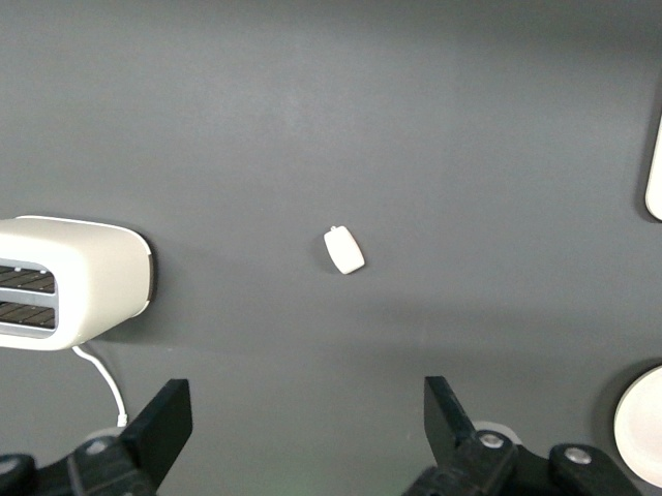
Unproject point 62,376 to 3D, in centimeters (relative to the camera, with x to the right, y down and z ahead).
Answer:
(-43.4, 19.9, 63.4)

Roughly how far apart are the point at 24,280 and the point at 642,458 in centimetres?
85.5

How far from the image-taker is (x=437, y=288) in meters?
0.57

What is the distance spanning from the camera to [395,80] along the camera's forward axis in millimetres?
528

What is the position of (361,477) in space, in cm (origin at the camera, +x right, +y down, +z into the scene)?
(4.3, 35.4, 62.5)

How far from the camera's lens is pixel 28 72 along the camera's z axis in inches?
22.10

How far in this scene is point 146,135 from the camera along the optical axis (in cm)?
56.4

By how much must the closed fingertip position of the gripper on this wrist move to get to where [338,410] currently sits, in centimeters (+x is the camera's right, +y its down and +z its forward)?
(1.7, 17.9, 44.5)

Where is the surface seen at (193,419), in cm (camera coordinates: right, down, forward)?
(-22.2, 26.4, 63.0)

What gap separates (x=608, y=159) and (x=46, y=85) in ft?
2.56

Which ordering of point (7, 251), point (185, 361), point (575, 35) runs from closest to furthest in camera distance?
point (7, 251) → point (575, 35) → point (185, 361)

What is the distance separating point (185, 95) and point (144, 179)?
0.13 m

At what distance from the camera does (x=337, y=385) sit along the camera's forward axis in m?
0.60

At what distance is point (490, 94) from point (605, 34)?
0.15 meters

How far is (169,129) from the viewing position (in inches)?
22.06

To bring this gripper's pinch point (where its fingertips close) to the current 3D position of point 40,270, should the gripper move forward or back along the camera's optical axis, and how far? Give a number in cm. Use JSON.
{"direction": "forward", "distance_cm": 27.1}

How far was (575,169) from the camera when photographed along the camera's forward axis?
0.53 metres

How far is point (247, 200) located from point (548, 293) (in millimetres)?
443

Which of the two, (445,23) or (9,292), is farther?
(445,23)

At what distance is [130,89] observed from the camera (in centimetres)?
55.5

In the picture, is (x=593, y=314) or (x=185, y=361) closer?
(x=593, y=314)

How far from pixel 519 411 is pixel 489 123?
0.42 meters

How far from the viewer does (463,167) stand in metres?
0.54

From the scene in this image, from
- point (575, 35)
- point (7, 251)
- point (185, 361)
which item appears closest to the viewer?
point (7, 251)

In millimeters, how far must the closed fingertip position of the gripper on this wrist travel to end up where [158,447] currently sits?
60

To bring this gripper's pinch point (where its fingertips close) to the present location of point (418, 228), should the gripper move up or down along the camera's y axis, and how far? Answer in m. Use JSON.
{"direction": "up", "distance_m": 0.095}

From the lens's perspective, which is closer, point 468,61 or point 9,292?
point 9,292
